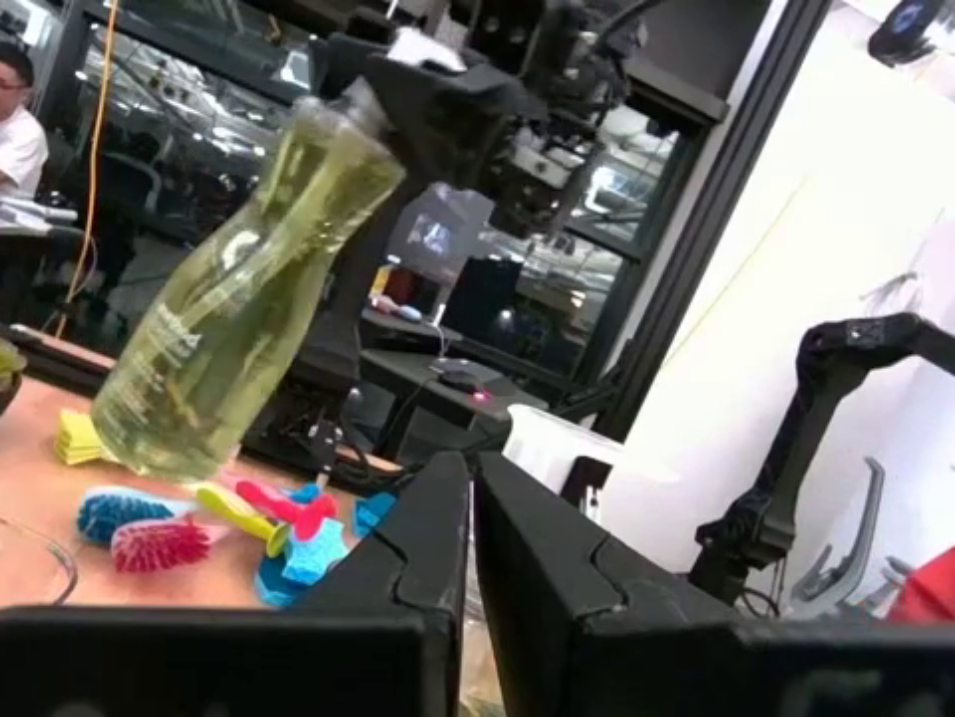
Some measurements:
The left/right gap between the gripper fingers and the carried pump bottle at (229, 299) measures 7.0 cm left.
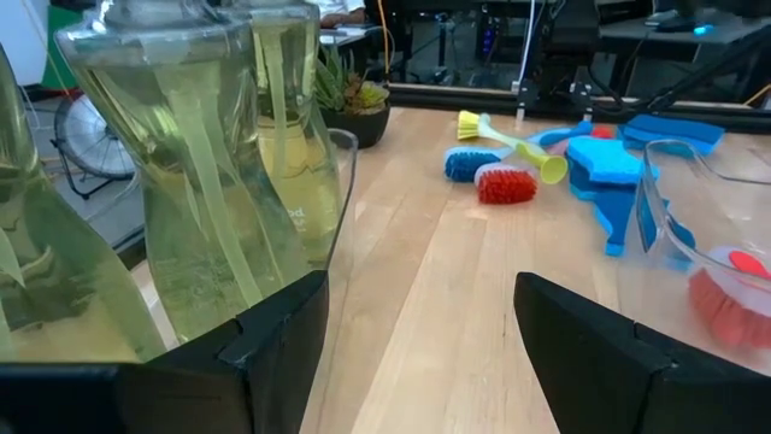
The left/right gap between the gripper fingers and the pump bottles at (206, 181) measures 8.6 cm left.
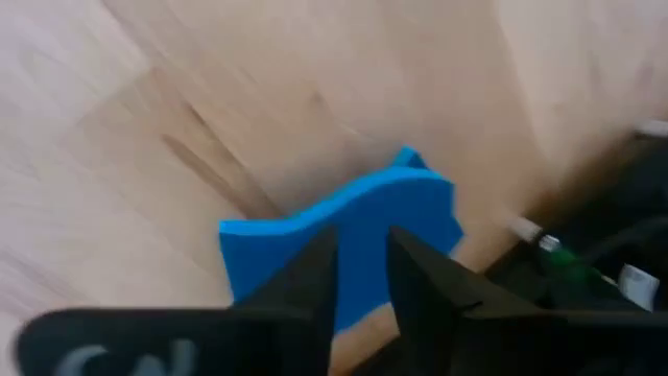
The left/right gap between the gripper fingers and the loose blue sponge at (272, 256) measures 3.6 cm left.
